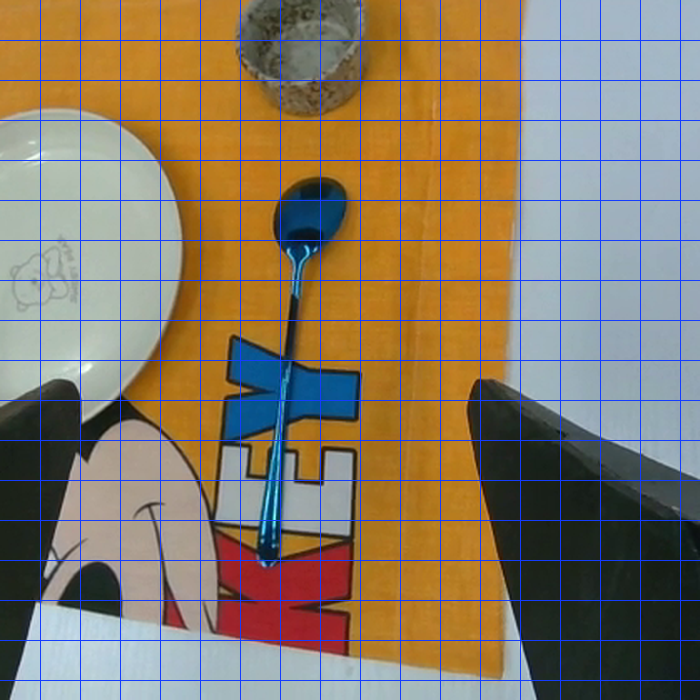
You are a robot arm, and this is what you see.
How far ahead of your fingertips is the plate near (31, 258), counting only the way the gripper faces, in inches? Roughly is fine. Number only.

8

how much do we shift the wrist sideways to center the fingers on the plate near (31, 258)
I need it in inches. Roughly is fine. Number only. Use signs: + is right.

-6

